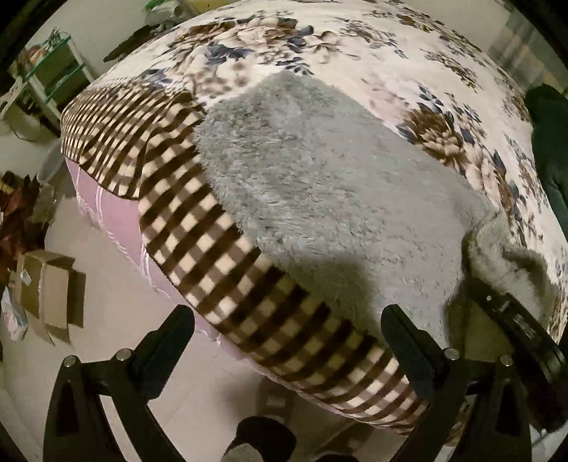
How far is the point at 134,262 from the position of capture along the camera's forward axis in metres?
0.261

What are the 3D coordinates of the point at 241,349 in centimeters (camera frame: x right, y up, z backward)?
(-4.5, -12.2, -20.7)

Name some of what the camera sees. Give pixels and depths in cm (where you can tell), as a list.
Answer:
- pink sheet [112, 218]: 25.5 cm
- floral blanket [359, 45]

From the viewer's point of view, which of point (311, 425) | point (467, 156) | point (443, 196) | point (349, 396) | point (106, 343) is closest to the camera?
point (349, 396)

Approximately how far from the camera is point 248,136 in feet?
0.682

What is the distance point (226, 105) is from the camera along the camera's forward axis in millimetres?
214

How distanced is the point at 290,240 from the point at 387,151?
0.160m

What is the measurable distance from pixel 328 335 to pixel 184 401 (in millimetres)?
698

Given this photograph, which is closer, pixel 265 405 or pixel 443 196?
pixel 443 196

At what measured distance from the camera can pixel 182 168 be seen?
0.767 ft

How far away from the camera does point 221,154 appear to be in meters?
0.203

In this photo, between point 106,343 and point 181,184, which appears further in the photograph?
point 106,343

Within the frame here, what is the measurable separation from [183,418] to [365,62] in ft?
3.726

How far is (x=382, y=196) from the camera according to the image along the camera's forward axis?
21.5cm

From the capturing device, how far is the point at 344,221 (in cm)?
20.2

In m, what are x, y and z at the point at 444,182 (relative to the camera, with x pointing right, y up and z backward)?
(0.202, 0.064, -0.225)

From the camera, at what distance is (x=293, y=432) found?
501 mm

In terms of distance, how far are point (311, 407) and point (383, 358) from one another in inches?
21.81
